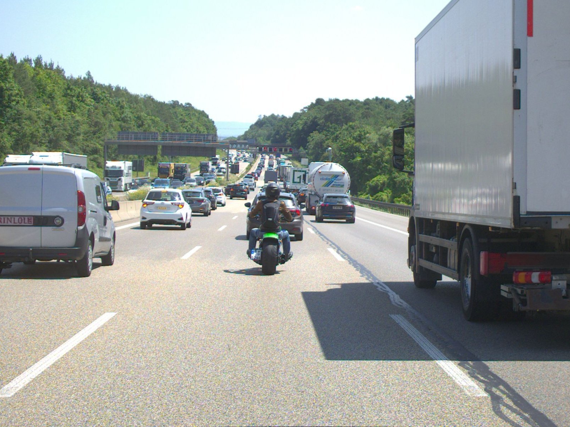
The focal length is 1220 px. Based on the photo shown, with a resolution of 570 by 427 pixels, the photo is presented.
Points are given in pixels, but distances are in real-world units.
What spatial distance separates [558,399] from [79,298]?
29.6 feet

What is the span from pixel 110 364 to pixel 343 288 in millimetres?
8673

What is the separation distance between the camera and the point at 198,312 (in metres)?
14.8

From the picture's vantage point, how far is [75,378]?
31.7 feet

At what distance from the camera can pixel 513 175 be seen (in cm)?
1192

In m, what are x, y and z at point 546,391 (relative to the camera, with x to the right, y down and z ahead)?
(2.01, 1.36, 9.39)

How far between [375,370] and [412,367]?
339 millimetres

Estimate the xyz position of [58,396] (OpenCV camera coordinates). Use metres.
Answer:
(-1.65, 1.33, 8.92)

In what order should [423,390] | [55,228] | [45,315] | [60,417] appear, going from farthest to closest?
1. [55,228]
2. [45,315]
3. [423,390]
4. [60,417]

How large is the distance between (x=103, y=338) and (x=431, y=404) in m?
4.53

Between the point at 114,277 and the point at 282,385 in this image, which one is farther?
the point at 114,277

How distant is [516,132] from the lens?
11671 millimetres

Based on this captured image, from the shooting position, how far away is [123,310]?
49.7ft

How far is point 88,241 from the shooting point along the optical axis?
1992 cm

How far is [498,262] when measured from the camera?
42.9ft

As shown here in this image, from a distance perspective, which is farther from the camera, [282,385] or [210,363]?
[210,363]

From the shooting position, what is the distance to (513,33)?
465 inches

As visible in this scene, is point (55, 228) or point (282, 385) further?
point (55, 228)

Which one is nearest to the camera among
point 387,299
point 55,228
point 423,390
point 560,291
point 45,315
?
point 423,390

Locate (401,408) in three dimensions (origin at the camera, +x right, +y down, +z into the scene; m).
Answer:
(0.82, 1.36, 8.55)

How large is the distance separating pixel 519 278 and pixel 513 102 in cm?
209

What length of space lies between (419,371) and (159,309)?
5.62 m

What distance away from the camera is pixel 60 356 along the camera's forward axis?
11.0 metres
